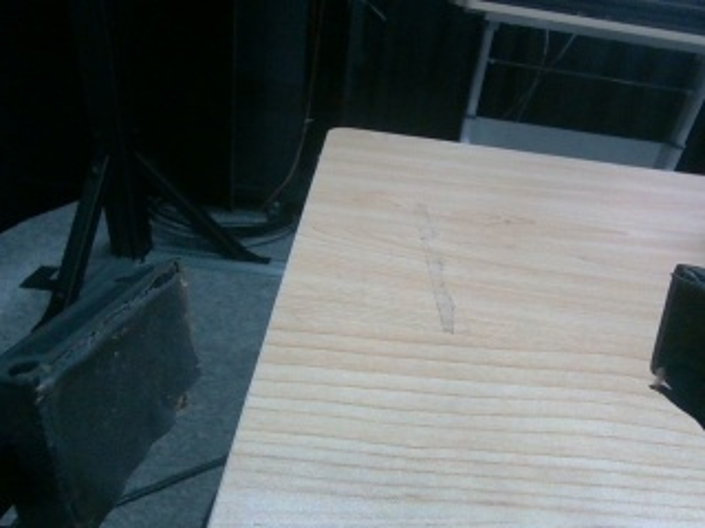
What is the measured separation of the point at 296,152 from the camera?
4.468 feet

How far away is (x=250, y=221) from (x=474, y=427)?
1.289 metres

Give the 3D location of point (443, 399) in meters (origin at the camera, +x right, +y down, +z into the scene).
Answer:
(0.042, 0.062, 0.215)

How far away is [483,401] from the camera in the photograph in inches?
8.51

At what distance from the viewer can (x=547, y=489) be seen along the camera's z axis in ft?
0.589

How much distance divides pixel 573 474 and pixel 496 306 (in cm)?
11.1

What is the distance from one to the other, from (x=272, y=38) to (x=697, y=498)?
1271 mm

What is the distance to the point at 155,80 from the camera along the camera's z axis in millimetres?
1251

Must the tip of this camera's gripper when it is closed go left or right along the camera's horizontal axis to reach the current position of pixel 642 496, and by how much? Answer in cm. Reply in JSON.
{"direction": "right", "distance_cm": 9.7}

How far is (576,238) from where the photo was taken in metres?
0.361

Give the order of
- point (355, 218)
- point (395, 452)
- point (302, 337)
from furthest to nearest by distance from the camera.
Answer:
point (355, 218), point (302, 337), point (395, 452)

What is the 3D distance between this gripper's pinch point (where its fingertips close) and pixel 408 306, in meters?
0.161

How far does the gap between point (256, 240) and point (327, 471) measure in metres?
1.253

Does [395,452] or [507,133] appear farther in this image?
[507,133]

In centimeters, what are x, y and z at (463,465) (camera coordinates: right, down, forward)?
(4.4, 8.0, 18.6)

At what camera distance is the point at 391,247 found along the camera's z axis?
32.5 cm

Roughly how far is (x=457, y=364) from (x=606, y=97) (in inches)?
55.13

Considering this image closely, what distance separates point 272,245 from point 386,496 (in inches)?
48.83

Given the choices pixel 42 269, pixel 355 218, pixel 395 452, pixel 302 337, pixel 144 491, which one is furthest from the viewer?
pixel 42 269

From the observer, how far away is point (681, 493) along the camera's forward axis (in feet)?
0.594

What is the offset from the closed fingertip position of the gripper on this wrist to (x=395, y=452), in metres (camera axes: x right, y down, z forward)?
(0.001, 0.069, 0.077)

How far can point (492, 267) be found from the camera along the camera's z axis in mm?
316

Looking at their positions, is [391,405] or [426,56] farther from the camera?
[426,56]

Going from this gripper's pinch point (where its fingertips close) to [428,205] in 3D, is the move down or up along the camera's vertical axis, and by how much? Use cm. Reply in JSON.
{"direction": "up", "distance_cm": 5.4}

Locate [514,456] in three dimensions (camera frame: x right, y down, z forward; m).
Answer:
(0.067, 0.079, 0.192)

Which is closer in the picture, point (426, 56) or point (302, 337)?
point (302, 337)

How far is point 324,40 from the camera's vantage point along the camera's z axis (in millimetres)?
1222
